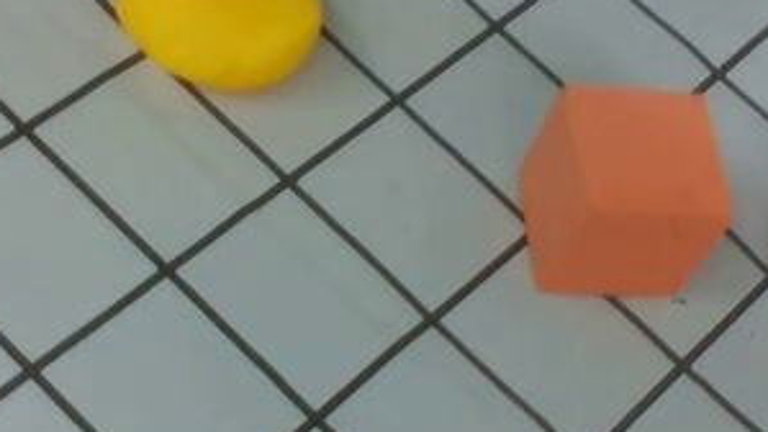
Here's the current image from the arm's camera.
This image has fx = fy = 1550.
Question: In standard image coordinates, where y grows downward, which of the yellow duck located at x=217, y=3 or the orange block located at x=628, y=199 has the smaller y value?
a. the yellow duck b. the orange block
Answer: a

Question: Someone facing the camera is told to glance toward the orange block located at x=628, y=199. With 12 o'clock straight ahead, should they glance nearer 9 o'clock or 3 o'clock?
a. 3 o'clock b. 9 o'clock
Answer: b

Question: If motion from the yellow duck located at x=217, y=3's position to the orange block located at x=628, y=199's position continued one more equal step, would it end up to the left or right of the orange block located at x=628, y=199?
a. right b. left
Answer: a

